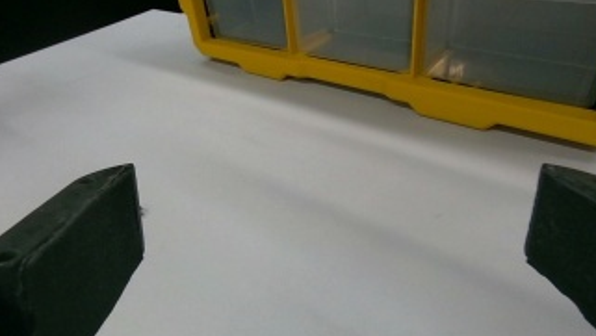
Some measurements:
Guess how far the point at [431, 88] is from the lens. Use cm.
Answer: 29.1 centimetres
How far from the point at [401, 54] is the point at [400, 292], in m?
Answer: 0.191 metres
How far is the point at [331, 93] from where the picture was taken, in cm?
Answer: 35.2 centimetres
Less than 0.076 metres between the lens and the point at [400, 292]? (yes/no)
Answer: no
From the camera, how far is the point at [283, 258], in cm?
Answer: 21.2 centimetres
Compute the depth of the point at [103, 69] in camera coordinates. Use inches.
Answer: 18.7 inches
